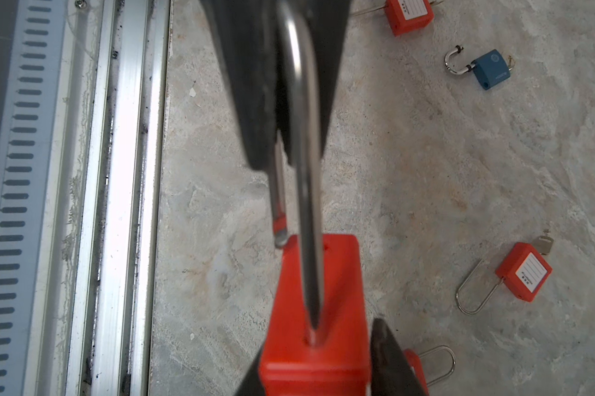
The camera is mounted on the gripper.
Since the keyed red padlock near (524, 271) won't move, the lifted red padlock near (314, 342) must go to the right in the image to meet it.
To line the round emblem near (495, 59) up with the gripper, the robot's other arm would have to move it in this image to the left.
In this shot, the vertical image direction of the lifted red padlock near (314, 342) with respect to the round emblem near (495, 59) is down.
the depth move for the lifted red padlock near (314, 342) to reach the round emblem near (495, 59), relative to the camera, is farther
Vertical direction in the photo, the round emblem near (495, 59) to the keyed red padlock near (524, 271): down.
toward the lifted red padlock near (314, 342), the camera-relative depth direction for the keyed red padlock near (524, 271): closer
